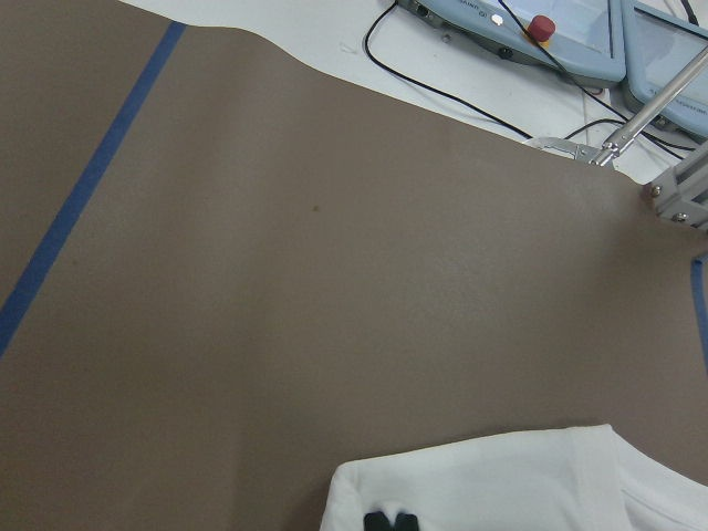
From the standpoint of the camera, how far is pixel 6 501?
0.199 metres

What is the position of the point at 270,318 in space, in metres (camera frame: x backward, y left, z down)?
(-0.266, 0.044, 0.026)

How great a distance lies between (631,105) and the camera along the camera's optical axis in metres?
0.625

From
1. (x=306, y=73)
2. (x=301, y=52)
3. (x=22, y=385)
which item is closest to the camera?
(x=22, y=385)

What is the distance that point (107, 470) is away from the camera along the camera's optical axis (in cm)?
21.4

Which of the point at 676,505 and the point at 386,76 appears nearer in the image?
the point at 676,505

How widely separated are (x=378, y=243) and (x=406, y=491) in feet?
0.450

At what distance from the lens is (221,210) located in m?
0.288

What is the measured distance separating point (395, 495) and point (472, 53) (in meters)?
0.521

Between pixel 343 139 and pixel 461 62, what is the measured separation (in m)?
0.319

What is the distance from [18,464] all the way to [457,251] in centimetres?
24.8

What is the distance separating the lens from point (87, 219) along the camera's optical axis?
0.264m

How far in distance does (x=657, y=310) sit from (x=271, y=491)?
0.278 metres

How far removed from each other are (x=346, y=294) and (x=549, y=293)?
0.442ft

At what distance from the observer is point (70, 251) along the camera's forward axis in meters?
0.253

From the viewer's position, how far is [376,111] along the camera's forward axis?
36.1 centimetres

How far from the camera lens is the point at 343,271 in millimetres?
292

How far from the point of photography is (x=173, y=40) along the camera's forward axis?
0.338 meters

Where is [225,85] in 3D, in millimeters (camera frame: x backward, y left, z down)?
(-333, 84, -118)

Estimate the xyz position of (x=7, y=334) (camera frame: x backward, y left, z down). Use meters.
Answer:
(-0.228, 0.155, 0.029)

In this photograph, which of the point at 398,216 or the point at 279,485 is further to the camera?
the point at 398,216

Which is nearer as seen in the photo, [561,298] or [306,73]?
[561,298]

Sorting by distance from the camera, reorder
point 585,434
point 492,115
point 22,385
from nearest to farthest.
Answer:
point 22,385, point 585,434, point 492,115
